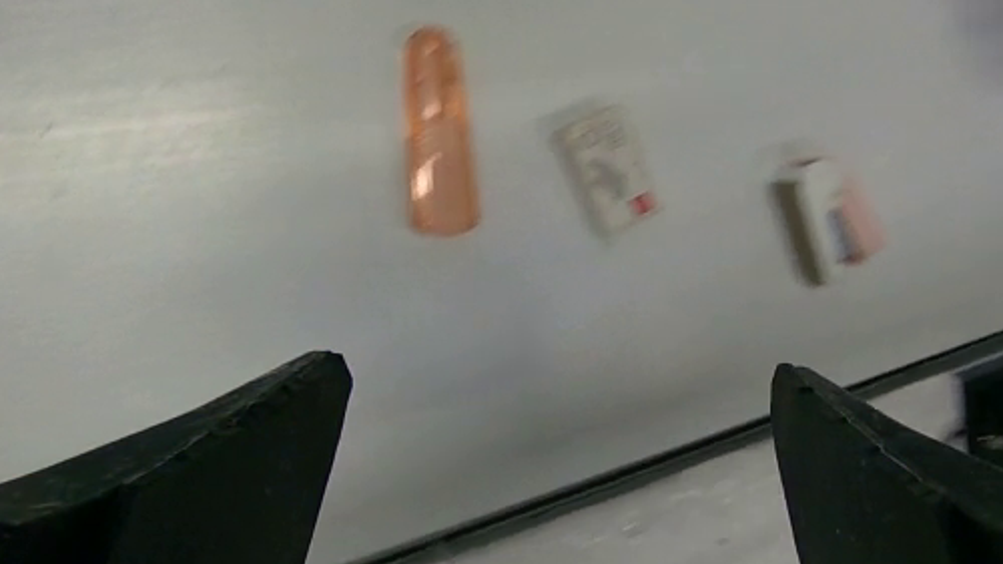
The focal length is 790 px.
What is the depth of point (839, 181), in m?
0.391
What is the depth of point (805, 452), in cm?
12.6
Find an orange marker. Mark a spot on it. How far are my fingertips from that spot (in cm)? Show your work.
Where the fingertips would meet: pixel (553, 376), depth ≈ 14.9 cm
Orange marker: pixel (440, 159), depth ≈ 32.8 cm
Ahead = object depth − fingertip depth = 32.8 − 14.9 = 17.9 cm
Right of the fingertips ≈ -5.5 cm
Down from the fingertips ≈ -7.0 cm
Total distance = √(ahead² + right² + down²) = √(17.9² + (-5.5)² + (-7.0)²) = 20.0 cm
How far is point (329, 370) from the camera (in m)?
0.146
